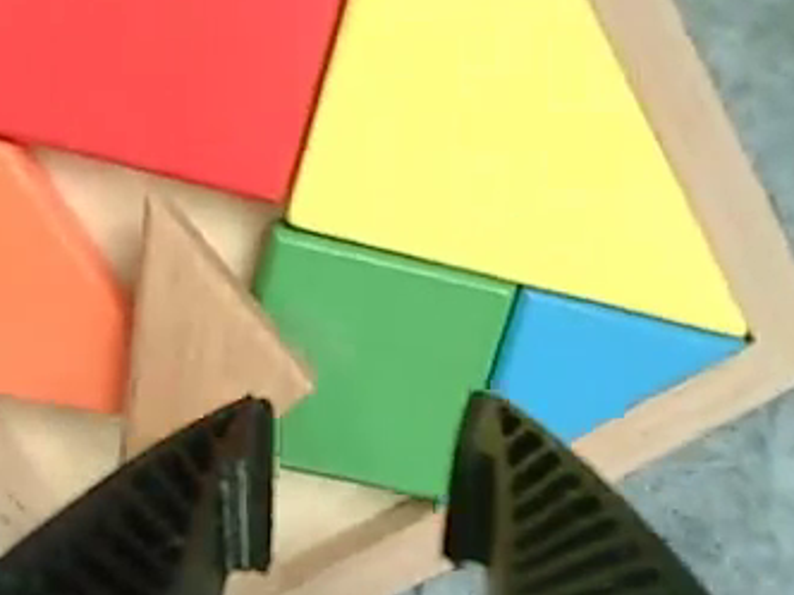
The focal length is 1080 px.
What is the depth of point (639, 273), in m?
0.150
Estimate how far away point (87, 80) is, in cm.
13.9
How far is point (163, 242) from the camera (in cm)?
14.3
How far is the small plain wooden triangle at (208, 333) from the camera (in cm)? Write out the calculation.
Real size ~ 2.0 cm
Opposite edges: (135, 326), (281, 340)
Size in pixels = sqrt((281 - 135)**2 + (340 - 326)**2) = 147 px
Depth = focal length * real size / size in pixels = 1080 * 2.0 / 147 = 14.7 cm
